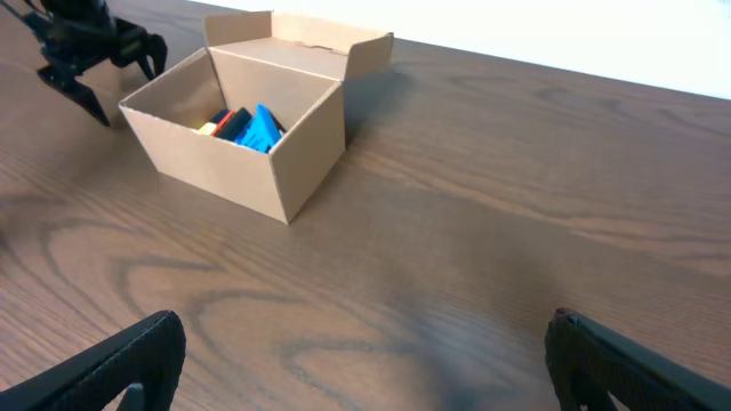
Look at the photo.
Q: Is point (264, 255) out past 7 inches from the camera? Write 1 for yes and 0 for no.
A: 1
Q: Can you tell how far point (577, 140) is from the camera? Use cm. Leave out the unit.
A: 47.9
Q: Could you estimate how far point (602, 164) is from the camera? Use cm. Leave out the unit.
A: 44.9
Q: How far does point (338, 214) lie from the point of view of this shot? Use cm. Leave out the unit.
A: 40.6
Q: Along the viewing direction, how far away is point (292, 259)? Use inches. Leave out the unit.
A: 14.5
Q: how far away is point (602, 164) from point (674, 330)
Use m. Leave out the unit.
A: 0.208
